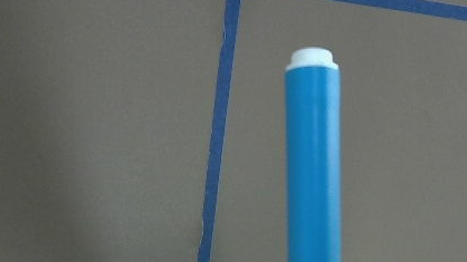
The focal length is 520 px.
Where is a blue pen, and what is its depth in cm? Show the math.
Position in the image: (312, 71)
Endpoints: (288, 250), (340, 249)
Size in the image = sqrt((340 - 288)**2 + (250 - 249)**2) = 52 px
Physical size ~ 1.4 cm
Depth = focal length * physical size / size in the image = 520 * 1.4 / 52 = 14.0 cm
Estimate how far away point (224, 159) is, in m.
0.395
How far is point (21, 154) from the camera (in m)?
0.362
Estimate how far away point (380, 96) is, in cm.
40.4
